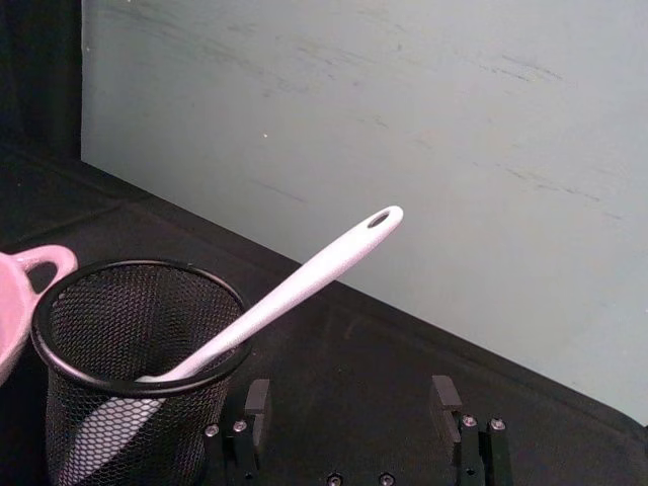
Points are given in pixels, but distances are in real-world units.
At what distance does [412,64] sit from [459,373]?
473 millimetres

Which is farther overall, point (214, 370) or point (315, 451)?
point (315, 451)

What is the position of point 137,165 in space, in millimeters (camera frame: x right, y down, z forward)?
(-400, -168, 852)

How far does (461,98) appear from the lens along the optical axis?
0.617m

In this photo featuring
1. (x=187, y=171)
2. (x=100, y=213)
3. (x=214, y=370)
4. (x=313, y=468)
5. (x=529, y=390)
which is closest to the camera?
(x=214, y=370)

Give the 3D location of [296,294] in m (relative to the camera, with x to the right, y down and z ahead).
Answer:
(-0.011, 0.021, 0.165)

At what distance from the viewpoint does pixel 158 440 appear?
6.33 inches

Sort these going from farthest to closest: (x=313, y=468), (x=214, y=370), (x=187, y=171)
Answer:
(x=187, y=171)
(x=313, y=468)
(x=214, y=370)

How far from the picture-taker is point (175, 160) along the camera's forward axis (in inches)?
32.21

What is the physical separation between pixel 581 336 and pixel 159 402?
2.488ft

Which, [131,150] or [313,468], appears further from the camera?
[131,150]

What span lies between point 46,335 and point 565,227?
0.699 metres

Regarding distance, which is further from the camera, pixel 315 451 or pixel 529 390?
pixel 529 390

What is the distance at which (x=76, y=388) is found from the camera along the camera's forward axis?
14.4 centimetres

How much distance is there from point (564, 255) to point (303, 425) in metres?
0.567

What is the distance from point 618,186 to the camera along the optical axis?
0.597m

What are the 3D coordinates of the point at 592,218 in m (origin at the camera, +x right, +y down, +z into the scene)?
(0.424, -0.040, 0.622)

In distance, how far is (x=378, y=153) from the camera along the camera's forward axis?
0.687m

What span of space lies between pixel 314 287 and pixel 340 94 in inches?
22.60

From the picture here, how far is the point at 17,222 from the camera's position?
366 millimetres

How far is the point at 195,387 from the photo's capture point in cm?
14.9

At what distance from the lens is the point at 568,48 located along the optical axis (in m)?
0.554

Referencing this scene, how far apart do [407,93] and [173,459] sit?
60.7 centimetres
